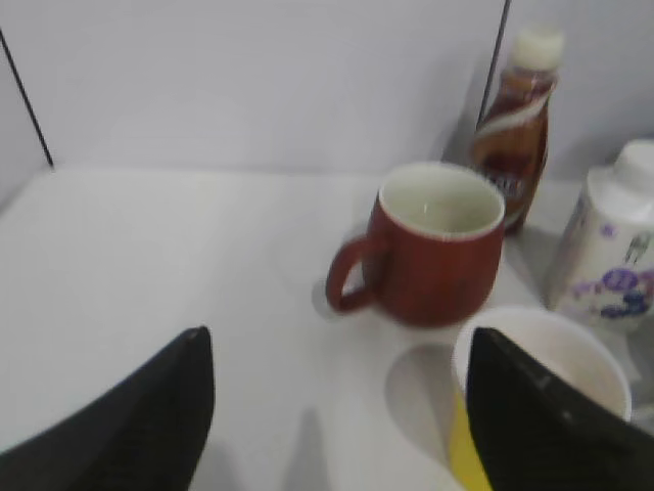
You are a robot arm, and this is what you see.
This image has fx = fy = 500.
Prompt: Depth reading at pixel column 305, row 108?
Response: Pixel column 305, row 108 has a depth from the camera of 44.2cm.

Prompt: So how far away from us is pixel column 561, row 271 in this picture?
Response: The z-distance from the camera to pixel column 561, row 271 is 33.8cm.

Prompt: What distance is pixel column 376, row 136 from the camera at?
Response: The camera's distance to pixel column 376, row 136 comes out to 45.9cm.

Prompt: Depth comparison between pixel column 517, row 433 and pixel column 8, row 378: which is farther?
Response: For pixel column 517, row 433 versus pixel column 8, row 378, the deeper object is pixel column 8, row 378.

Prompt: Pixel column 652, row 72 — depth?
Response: The estimated depth of pixel column 652, row 72 from the camera is 41.5cm.

